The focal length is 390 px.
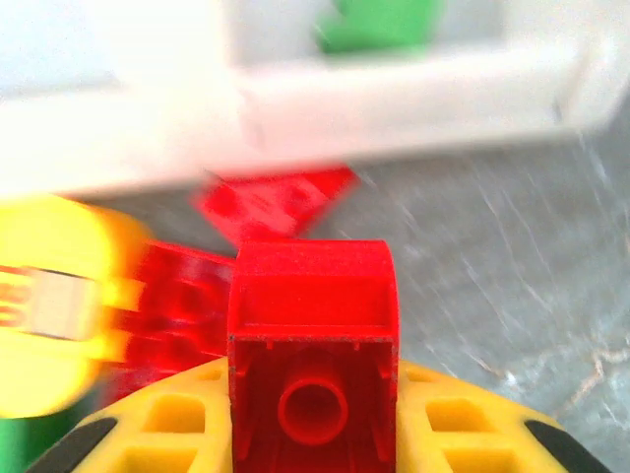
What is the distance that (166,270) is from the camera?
122 mm

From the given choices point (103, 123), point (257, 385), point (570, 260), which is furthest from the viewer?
point (570, 260)

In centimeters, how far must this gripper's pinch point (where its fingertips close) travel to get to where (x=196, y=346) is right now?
4.7

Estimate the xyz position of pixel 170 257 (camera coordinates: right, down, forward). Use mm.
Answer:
(-47, 8, 121)

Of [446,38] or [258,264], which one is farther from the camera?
[446,38]

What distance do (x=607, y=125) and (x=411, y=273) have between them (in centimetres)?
9.5

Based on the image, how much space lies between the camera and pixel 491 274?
0.143 meters

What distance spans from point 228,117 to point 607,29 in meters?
0.099

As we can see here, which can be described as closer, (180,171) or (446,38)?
(180,171)

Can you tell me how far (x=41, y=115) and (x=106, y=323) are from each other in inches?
2.32

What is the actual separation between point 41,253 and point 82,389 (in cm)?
4.1

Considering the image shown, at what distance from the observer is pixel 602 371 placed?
14.1 centimetres

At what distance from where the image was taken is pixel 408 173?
0.144 meters

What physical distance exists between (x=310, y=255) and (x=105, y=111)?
0.221ft

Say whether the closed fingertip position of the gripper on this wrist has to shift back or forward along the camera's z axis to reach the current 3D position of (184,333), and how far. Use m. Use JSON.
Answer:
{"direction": "forward", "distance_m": 0.026}

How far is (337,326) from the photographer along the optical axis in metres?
0.069

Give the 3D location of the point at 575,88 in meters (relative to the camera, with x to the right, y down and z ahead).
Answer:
(0.071, -0.040, 0.106)

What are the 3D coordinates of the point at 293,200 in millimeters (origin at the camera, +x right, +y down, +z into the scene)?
(-8, -10, 123)

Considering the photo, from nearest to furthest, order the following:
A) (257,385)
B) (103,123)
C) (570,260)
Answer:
(257,385)
(103,123)
(570,260)

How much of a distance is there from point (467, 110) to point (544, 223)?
2.55 inches

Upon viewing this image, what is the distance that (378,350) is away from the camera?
0.071 metres

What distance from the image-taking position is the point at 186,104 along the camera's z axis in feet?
0.313

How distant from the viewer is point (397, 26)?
0.379ft

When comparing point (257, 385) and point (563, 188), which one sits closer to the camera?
point (257, 385)

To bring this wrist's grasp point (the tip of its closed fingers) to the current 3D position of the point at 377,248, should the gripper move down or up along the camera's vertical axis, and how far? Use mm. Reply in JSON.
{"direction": "up", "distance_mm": 32}

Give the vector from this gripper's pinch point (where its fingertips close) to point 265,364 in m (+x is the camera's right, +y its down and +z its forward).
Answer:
(-0.011, -0.011, -0.021)

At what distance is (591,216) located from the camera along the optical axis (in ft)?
0.473
